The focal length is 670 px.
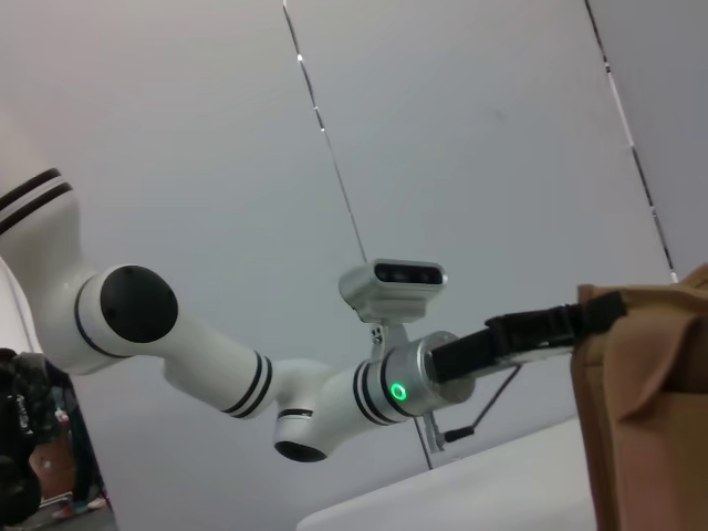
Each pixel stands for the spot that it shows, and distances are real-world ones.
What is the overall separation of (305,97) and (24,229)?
0.481 metres

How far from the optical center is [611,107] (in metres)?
0.911

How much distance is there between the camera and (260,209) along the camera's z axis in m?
0.891

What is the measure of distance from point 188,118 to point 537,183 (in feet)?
1.548

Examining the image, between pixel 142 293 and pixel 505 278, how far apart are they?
1.737ft

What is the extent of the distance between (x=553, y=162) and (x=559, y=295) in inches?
7.11

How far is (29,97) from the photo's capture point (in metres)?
0.872

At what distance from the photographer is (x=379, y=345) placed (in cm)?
56.3

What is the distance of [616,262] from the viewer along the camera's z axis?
2.979 feet

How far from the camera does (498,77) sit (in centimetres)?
90.5

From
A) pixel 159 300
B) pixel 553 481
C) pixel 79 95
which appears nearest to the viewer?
pixel 159 300

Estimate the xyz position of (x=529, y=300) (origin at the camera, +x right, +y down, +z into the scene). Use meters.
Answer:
(0.226, 0.045, 0.904)

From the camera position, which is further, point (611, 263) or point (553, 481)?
point (611, 263)

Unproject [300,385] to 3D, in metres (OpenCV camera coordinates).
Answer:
(-0.055, 0.106, 0.601)

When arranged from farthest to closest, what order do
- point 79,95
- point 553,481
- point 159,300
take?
1. point 79,95
2. point 553,481
3. point 159,300

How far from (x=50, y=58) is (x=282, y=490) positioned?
25.13 inches

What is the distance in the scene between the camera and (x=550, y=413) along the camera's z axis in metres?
0.907

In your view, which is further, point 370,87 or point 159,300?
point 370,87

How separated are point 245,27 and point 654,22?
51.0cm

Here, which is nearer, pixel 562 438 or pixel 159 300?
pixel 159 300

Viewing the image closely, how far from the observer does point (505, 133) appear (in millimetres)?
905

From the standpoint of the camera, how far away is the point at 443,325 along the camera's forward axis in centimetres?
89.8

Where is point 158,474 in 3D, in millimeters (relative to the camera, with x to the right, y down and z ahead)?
(-263, 269, 876)
